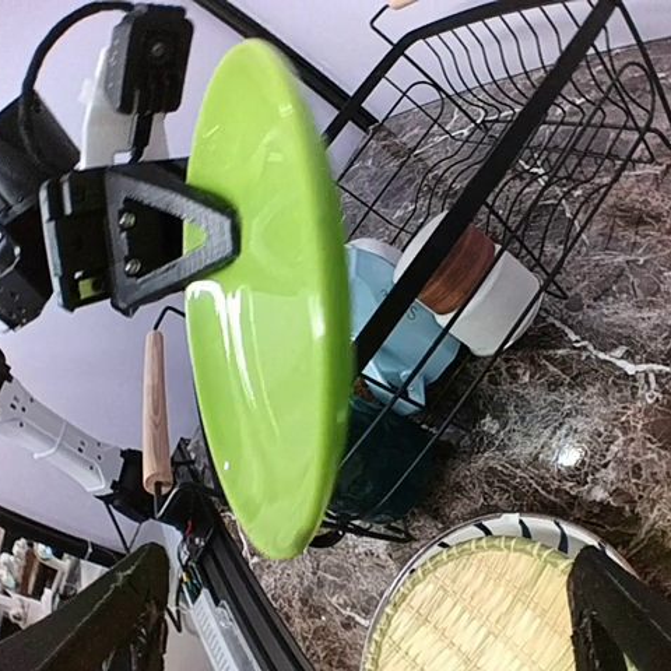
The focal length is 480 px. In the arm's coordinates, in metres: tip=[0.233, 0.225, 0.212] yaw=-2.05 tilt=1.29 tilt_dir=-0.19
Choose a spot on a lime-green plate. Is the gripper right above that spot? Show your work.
Lime-green plate: pixel (267, 320)
Spot straight below the gripper: (638, 609)
Offset right in the picture ≈ -0.023 m
Offset up in the picture ≈ 0.076 m
Picture right, in the arm's axes = (cos(yaw), sin(yaw)) = (cos(-2.05), sin(-2.05)) = (-0.461, -0.887)
Picture up, in the arm's axes = (-sin(yaw), cos(yaw)) = (0.887, -0.461)
Move = offset right × picture right + offset up × picture up = -0.023 × (-0.461, -0.887) + 0.076 × (0.887, -0.461) = (0.078, -0.015) m
Goal = tip + move = (0.233, 0.225) + (0.078, -0.015) = (0.311, 0.210) m
Distance to move = √(0.078² + (-0.015)²) = 0.079 m
Lined up (within 0.02 m)? 0.079 ≥ 0.02, so no
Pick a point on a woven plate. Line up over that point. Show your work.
Woven plate: pixel (482, 607)
Spot straight below the gripper: (638, 609)
Offset right in the picture ≈ -0.080 m
Offset up in the picture ≈ 0.020 m
Picture right, in the arm's axes = (cos(yaw), sin(yaw)) = (cos(-2.05), sin(-2.05)) = (-0.461, -0.887)
Picture up, in the arm's axes = (-sin(yaw), cos(yaw)) = (0.887, -0.461)
Move = offset right × picture right + offset up × picture up = -0.080 × (-0.461, -0.887) + 0.020 × (0.887, -0.461) = (0.055, 0.062) m
Goal = tip + move = (0.233, 0.225) + (0.055, 0.062) = (0.288, 0.287) m
Distance to move = √(0.055² + 0.062²) = 0.083 m
Lined up to begin with (within 0.02 m)? 0.083 ≥ 0.02, so no
